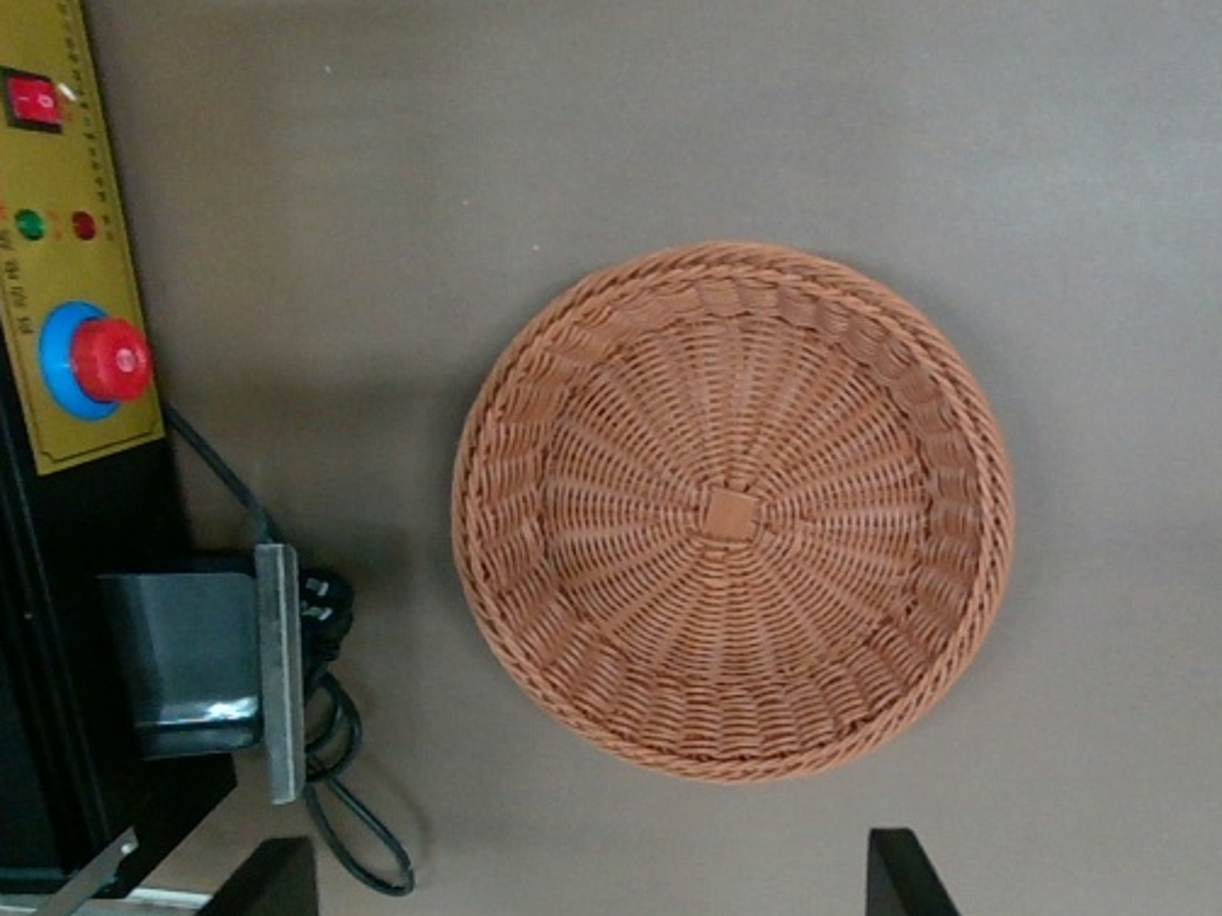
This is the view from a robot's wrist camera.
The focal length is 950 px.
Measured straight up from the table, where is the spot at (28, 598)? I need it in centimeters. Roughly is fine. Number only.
13

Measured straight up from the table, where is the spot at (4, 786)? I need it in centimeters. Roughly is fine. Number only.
13

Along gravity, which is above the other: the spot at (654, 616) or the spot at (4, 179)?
spot at (4, 179)

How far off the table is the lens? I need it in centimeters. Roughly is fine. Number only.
53

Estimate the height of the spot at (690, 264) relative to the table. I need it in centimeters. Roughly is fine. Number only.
6

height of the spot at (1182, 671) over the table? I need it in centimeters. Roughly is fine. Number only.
0

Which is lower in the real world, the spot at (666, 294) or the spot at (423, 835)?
spot at (423, 835)

